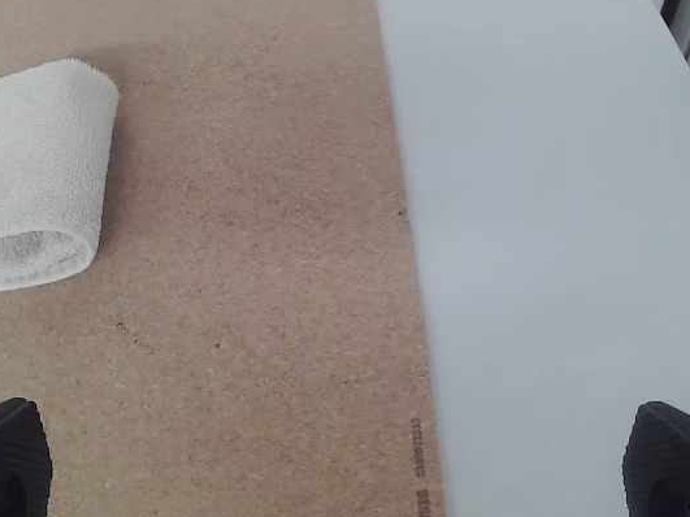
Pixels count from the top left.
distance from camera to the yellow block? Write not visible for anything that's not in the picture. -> not visible
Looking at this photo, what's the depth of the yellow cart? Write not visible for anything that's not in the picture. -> not visible
